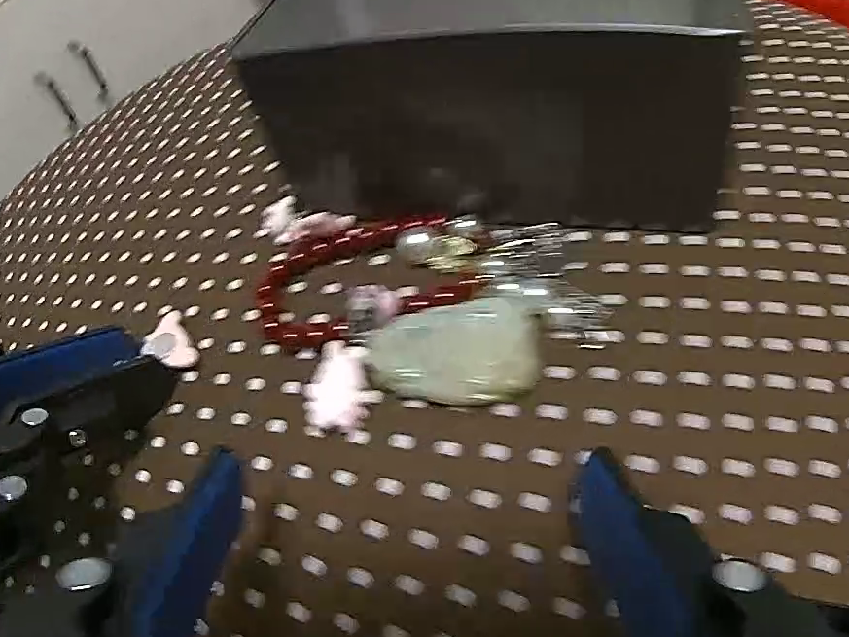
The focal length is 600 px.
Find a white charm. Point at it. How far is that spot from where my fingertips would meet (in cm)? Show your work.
Where the fingertips would meet: at (413, 470), depth ≈ 12.9 cm
White charm: at (338, 392), depth ≈ 15.5 cm
Forward = object depth - fingertip depth = 15.5 - 12.9 = 2.6 cm
Right of the fingertips ≈ -1.9 cm
Down from the fingertips ≈ -1.4 cm
Distance = √(forward² + right² + down²) = √(2.6² + (-1.9)² + (-1.4)²) = 3.5 cm
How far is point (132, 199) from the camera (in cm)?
24.2
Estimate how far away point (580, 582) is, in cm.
11.8
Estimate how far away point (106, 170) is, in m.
0.264
